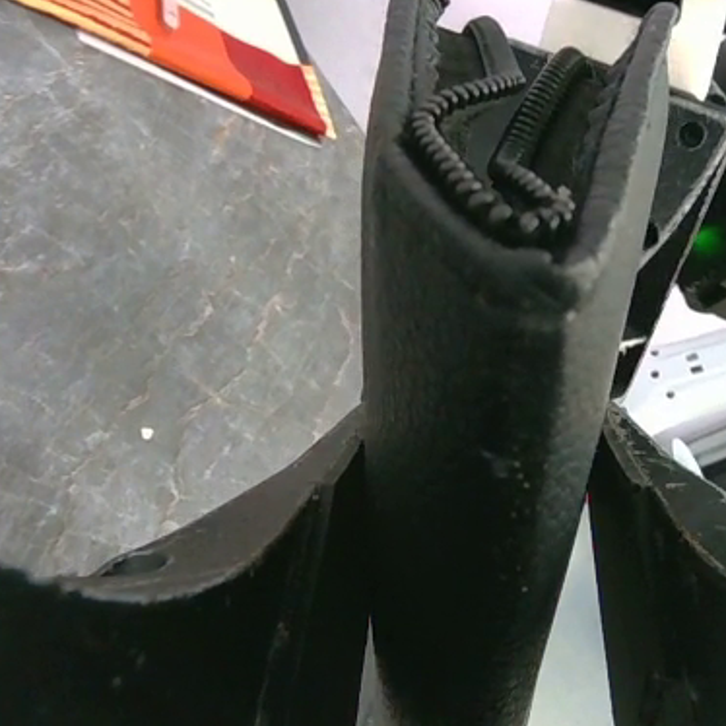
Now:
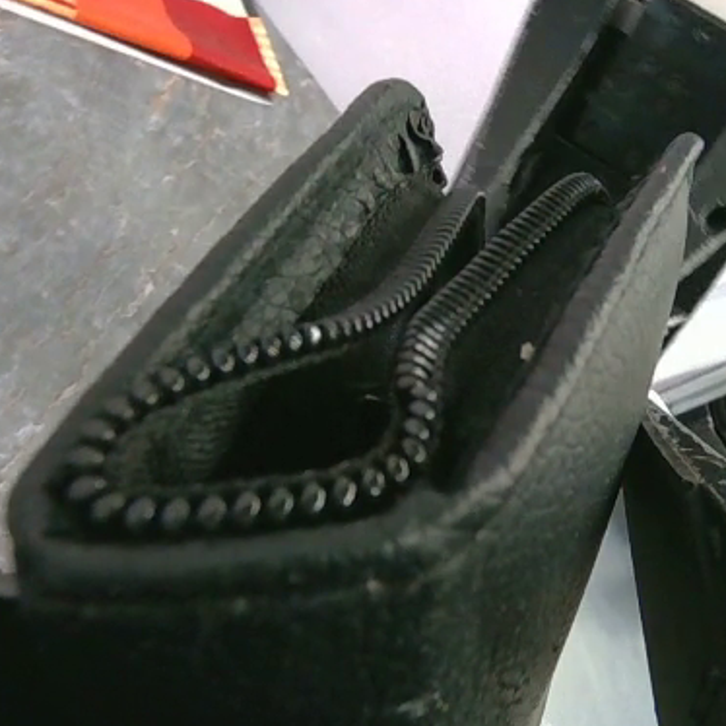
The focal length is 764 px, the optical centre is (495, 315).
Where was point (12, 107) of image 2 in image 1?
[92, 133]
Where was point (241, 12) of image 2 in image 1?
[295, 60]
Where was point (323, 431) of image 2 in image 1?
on the gripper
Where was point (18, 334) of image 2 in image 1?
[90, 344]
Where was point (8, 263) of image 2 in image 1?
[84, 276]
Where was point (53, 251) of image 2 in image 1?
[124, 268]
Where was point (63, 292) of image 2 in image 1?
[131, 307]
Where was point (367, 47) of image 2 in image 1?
hidden
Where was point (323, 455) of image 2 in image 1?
on the gripper
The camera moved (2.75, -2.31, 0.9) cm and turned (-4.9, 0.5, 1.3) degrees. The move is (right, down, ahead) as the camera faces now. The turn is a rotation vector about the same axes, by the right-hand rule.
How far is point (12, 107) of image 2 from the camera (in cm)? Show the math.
In image 1: (92, 133)
Lens distortion: small
Without the rotation = (92, 133) rotated by (4.9, -0.5, -1.3) degrees = (69, 71)
Shift in x = 69 - 12 = 57 px
Pixels from centre = 69 - 495 = -426 px
Depth = (focal length * move right - pixels from centre * move ahead) / shift = (764 * 2.75 - (-426) * 0.9) / 57 = (2101 - (-383.4)) / 57 = 2484.4 / 57 = 43.6 cm
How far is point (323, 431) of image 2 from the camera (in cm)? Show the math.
In image 1: it moves with the camera, so can't triangulate
Depth by eye: about 8.1 cm
